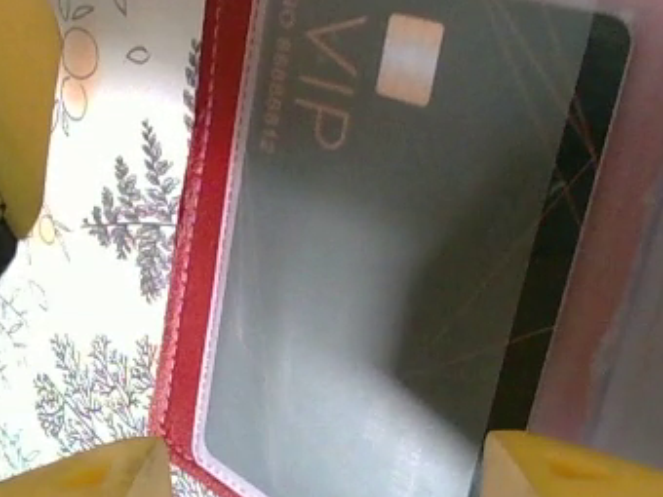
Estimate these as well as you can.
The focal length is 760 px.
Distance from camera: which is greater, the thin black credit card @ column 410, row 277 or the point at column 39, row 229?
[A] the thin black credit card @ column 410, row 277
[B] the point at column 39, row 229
B
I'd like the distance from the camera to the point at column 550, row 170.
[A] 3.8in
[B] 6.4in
A
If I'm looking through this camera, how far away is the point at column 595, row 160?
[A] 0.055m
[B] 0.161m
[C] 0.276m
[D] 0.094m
D
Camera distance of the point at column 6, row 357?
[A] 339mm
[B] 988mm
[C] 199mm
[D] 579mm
C
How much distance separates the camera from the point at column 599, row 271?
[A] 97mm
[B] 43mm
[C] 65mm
A
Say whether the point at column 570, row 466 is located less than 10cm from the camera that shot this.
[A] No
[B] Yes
B
